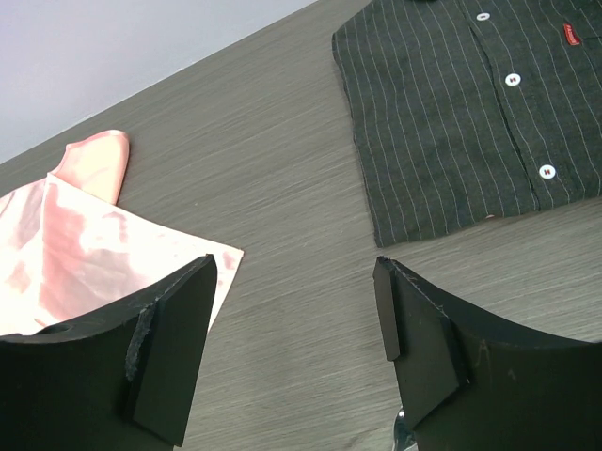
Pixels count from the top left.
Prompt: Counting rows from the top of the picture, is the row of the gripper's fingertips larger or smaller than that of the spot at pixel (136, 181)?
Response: larger

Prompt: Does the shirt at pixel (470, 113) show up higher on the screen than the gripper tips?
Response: yes

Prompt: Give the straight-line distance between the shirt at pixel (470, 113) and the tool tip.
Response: around 10.2 inches

